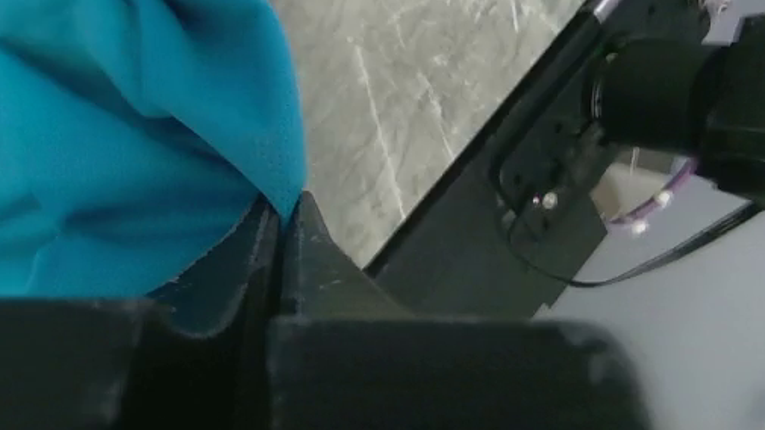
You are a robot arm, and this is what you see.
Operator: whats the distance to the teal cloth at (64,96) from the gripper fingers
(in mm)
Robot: 88
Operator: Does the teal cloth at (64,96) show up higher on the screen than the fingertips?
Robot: yes
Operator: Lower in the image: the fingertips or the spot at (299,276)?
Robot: the spot at (299,276)
